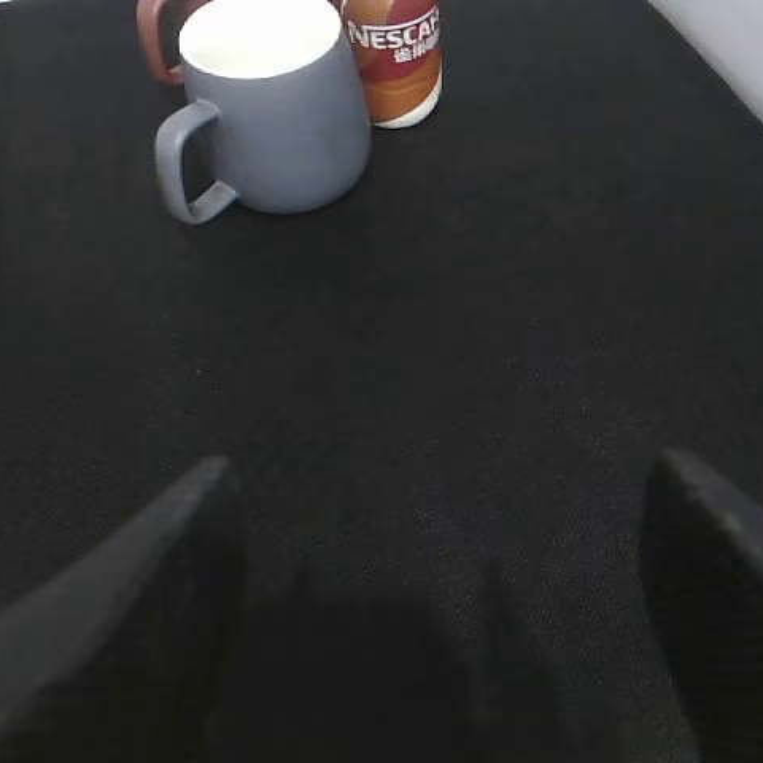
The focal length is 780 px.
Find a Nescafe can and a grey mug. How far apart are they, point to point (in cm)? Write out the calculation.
Nescafe can: pixel (396, 54), depth ≈ 37.0 cm
Grey mug: pixel (263, 112), depth ≈ 32.7 cm
Difference in the image plane ≈ 6.6 cm
Depth difference = 37.0 − 32.7 = 4.3 cm
Straight-line distance = √(difference in the image plane² + depth difference²) = √(6.6² + 4.3²) = 7.9 cm
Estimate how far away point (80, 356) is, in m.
0.323
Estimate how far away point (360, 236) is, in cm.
35.8
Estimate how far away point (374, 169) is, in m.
0.383
